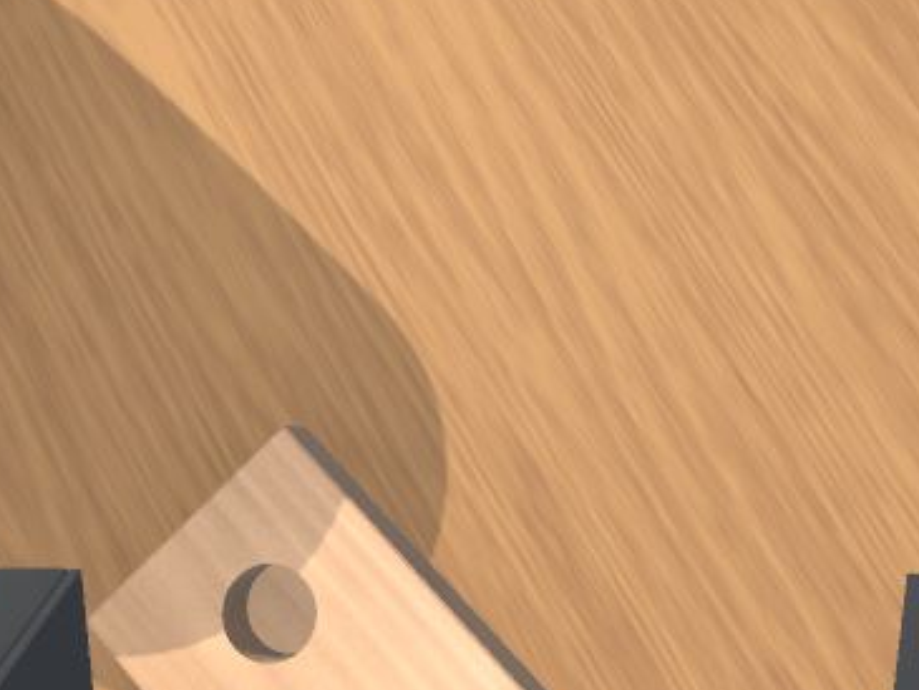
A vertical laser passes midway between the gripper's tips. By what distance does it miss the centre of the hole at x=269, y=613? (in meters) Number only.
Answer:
0.043
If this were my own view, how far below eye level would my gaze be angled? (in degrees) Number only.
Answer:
77
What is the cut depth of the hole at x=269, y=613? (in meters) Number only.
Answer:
0.010
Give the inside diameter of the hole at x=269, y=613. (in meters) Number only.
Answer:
0.015
